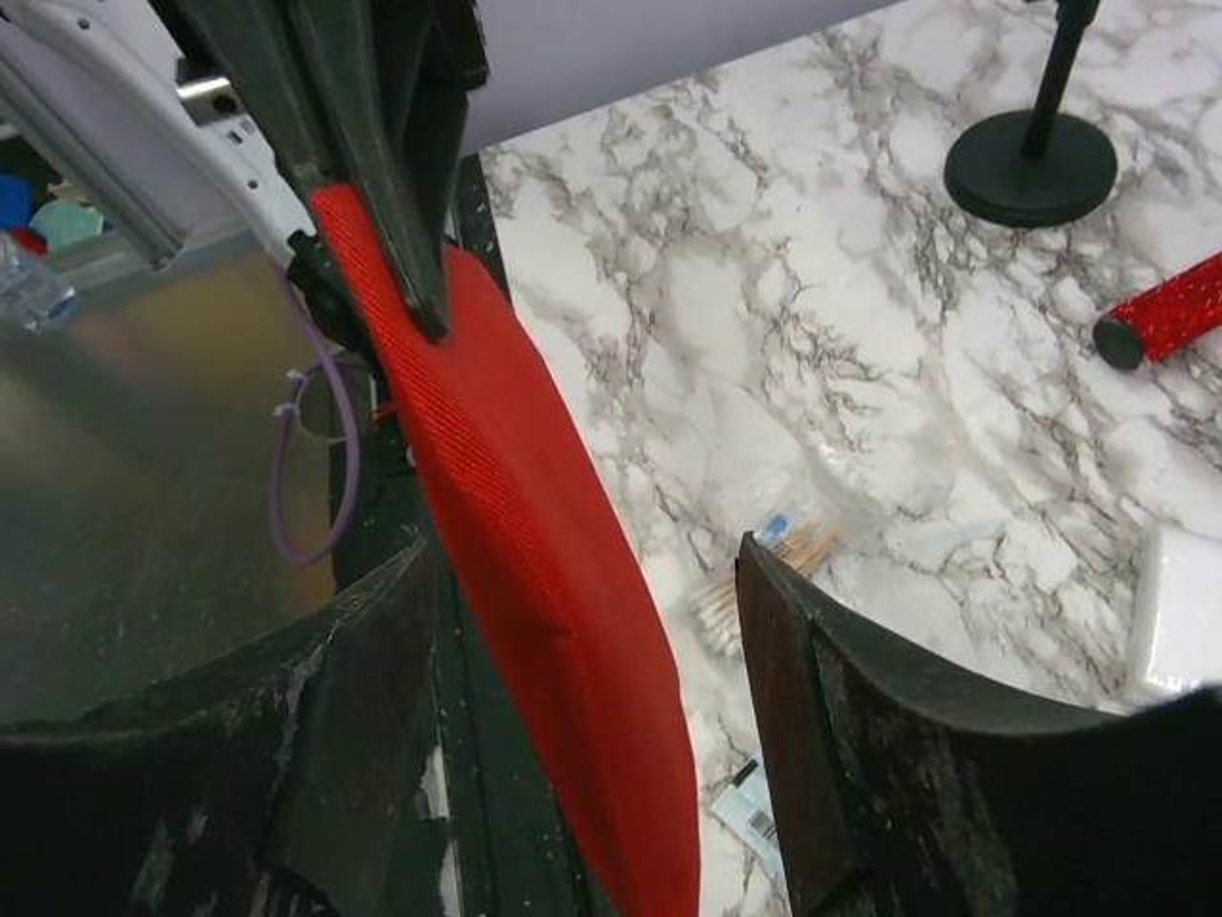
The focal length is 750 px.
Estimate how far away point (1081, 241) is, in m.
0.514
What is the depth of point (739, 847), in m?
0.372
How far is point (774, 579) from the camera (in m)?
0.119
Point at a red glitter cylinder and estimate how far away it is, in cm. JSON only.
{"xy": [1156, 323], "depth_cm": 43.2}
